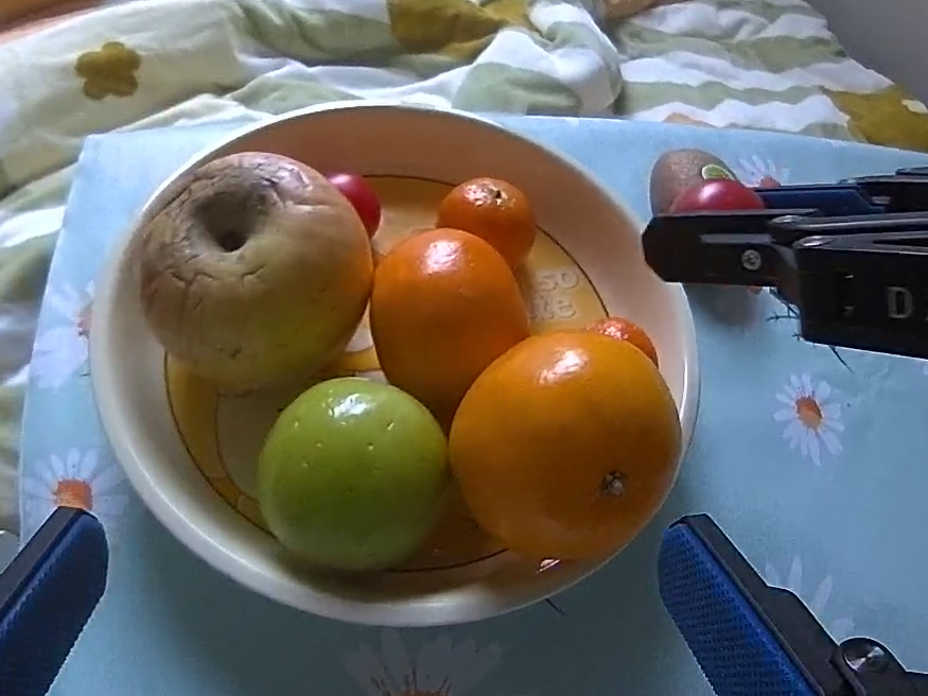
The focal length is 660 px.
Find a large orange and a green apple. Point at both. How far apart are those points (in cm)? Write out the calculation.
Large orange: pixel (563, 437), depth ≈ 13.9 cm
Green apple: pixel (351, 481), depth ≈ 15.2 cm
Offset across the image ≈ 4.9 cm
Depth offset = 15.2 − 13.9 = 1.3 cm
Straight-line distance = √(offset across the image² + depth offset²) = √(4.9² + 1.3²) = 5.1 cm
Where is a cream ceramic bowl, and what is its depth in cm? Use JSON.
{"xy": [187, 447], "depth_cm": 19.9}
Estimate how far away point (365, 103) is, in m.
0.259
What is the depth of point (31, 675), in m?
0.077
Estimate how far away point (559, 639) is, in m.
0.182
